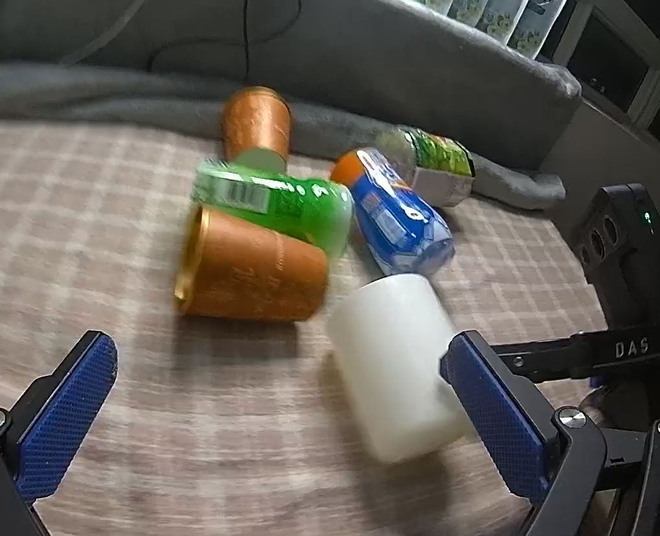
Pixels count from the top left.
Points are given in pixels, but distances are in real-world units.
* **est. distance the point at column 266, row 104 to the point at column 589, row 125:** 21.3 inches.
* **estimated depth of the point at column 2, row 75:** 10.8 inches.
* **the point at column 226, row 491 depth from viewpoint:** 7.0 inches.
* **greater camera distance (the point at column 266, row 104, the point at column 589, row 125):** The point at column 589, row 125.
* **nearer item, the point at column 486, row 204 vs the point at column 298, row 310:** The point at column 298, row 310.
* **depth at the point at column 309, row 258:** 9.7 inches.
